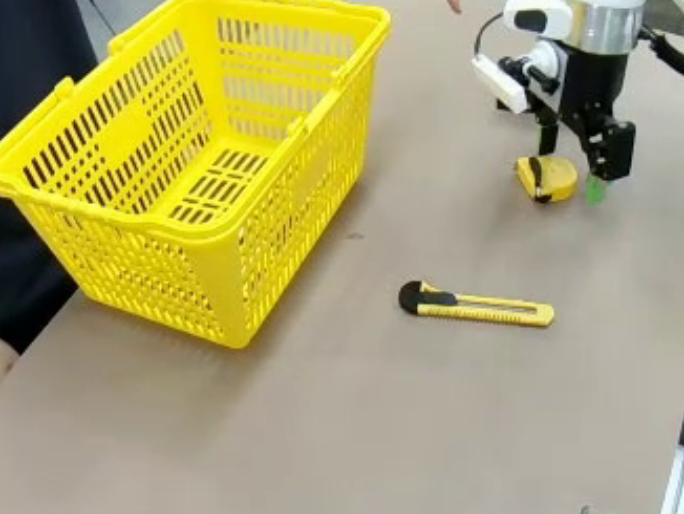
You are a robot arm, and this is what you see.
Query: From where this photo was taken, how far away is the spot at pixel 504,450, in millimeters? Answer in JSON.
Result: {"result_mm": 598}
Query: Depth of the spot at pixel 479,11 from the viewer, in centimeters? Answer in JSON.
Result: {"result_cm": 111.2}
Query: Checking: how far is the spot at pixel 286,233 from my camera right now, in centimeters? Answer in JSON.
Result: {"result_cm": 67.5}
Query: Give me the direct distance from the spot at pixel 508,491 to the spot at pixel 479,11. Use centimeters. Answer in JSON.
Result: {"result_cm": 78.3}
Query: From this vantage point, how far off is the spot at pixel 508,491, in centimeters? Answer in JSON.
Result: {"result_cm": 57.1}
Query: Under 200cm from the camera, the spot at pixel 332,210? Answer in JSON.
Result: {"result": true}
